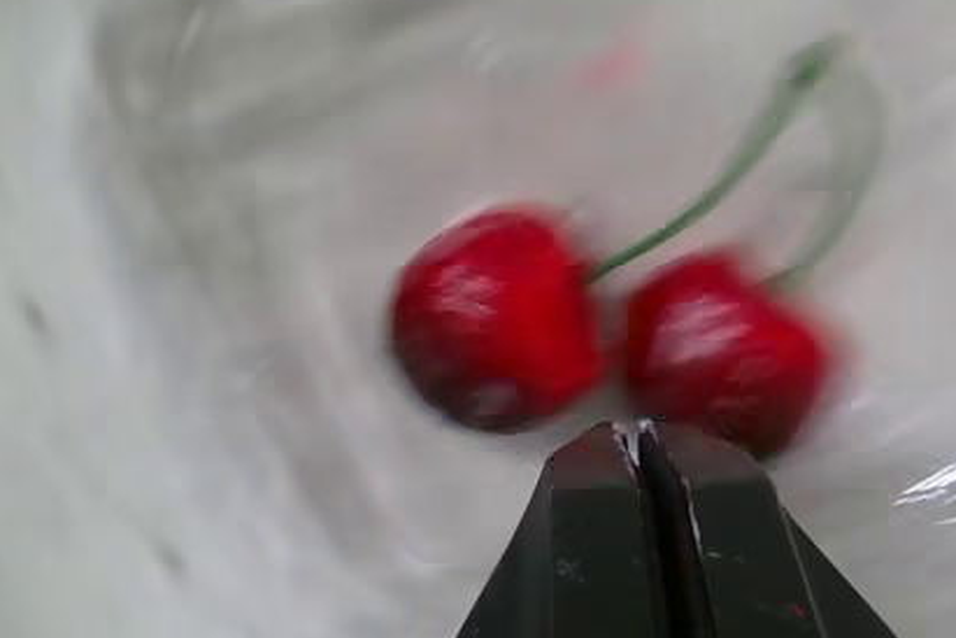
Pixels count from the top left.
Q: I'd like the distance from the camera to the red cherry near column 494, row 313. A rough figure will do. Tell me briefly.
A: 128 mm from the camera.
Q: how wide the red cherry near column 494, row 313 is? A rough figure will do. Tell me briefly.
A: Maybe 29 mm.
